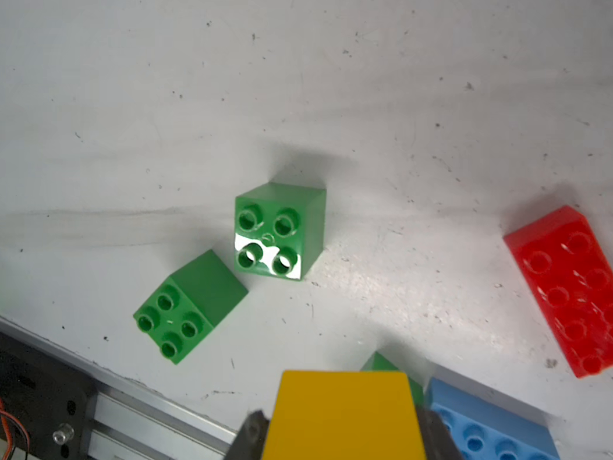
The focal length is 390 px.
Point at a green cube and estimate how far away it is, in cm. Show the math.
Position in the image: (191, 303)
Edge pixels: (165, 280), (213, 329)
Size in pixels = sqrt((213 - 165)^2 + (329 - 280)^2) = 69 px
True size: about 3.1 cm
Distance = focal length * true size / size in pixels = 390 * 3.1 / 69 = 17.5 cm
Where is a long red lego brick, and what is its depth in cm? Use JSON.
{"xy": [555, 249], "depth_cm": 16.4}
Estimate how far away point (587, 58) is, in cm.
16.4
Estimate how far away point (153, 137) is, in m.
0.210
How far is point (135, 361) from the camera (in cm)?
24.5
